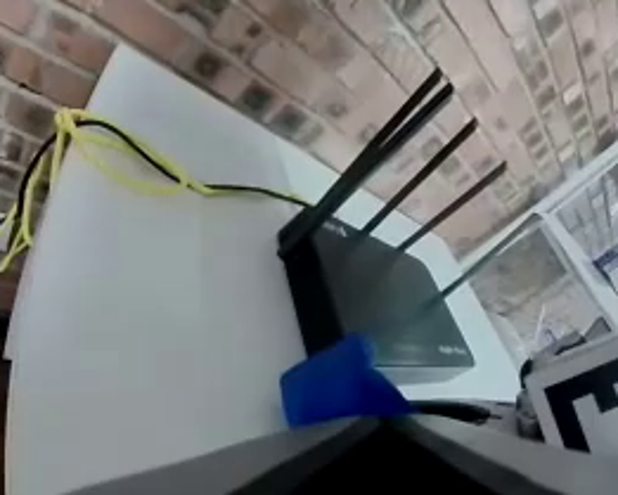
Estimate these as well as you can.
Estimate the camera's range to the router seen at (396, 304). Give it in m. 0.372 metres
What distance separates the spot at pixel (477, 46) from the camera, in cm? 48.4 centimetres
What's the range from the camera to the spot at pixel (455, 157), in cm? 67.7 centimetres
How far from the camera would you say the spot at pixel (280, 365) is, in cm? 27.7 centimetres
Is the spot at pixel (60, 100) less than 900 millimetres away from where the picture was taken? Yes
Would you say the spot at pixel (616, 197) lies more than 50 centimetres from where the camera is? Yes
